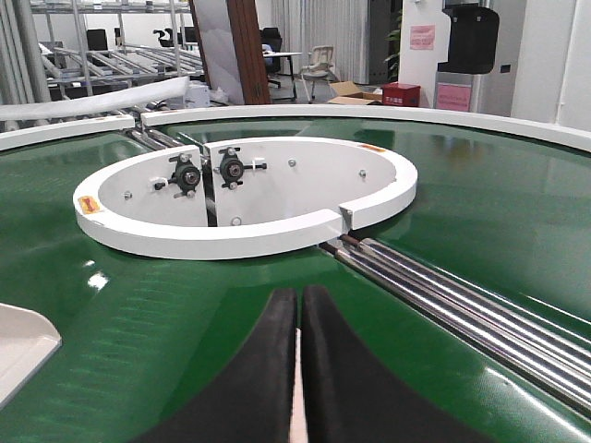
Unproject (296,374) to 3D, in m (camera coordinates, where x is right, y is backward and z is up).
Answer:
(0.000, -0.112, -0.041)

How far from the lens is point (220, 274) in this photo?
1.974 ft

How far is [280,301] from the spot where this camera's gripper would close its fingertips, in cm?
1.6

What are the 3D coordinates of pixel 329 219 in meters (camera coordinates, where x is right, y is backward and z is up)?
(0.048, -0.669, -0.018)

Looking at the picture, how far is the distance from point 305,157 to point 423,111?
596 mm

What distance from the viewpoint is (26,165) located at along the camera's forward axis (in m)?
1.126

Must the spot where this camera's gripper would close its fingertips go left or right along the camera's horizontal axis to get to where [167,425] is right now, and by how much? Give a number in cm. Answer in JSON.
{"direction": "left", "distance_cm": 1.7}

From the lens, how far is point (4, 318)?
18.87 inches

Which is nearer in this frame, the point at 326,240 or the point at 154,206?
the point at 326,240

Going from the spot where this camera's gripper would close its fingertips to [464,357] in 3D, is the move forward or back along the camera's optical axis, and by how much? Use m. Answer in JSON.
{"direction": "forward", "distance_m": 0.324}

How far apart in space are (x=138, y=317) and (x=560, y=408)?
0.423 metres

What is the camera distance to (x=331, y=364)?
8.1 cm

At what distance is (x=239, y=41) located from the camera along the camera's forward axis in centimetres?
198.9

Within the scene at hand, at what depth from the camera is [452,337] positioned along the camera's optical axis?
1.552 ft

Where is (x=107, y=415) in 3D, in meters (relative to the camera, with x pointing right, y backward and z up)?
(-0.159, -0.390, -0.177)

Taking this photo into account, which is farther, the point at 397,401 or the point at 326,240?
the point at 326,240

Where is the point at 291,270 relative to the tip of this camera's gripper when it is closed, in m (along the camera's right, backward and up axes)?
(-0.007, -0.486, -0.055)

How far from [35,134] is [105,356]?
1088 mm

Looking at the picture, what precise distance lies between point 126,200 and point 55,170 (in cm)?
26.4

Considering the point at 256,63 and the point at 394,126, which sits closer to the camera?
the point at 394,126

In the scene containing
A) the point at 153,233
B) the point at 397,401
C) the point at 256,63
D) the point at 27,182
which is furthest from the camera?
the point at 256,63

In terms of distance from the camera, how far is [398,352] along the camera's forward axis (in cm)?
45.6

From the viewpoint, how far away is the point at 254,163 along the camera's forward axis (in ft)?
3.782

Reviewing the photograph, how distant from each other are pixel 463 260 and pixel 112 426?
1.537 ft

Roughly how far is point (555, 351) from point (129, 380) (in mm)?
408

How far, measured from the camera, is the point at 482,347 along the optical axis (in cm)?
45.9

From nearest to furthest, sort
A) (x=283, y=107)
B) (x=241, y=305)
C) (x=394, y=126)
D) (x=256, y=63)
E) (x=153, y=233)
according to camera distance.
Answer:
(x=241, y=305)
(x=153, y=233)
(x=394, y=126)
(x=283, y=107)
(x=256, y=63)
